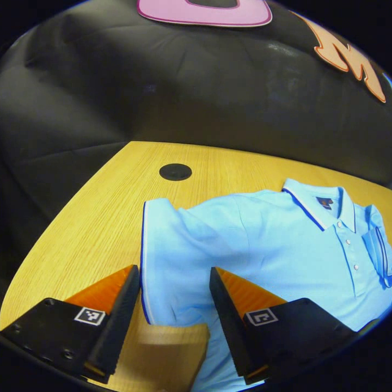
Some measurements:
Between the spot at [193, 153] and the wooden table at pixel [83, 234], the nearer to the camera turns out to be the wooden table at pixel [83, 234].
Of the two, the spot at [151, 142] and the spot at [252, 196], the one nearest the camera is the spot at [252, 196].
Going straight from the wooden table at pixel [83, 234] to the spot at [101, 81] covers 34.4 centimeters.
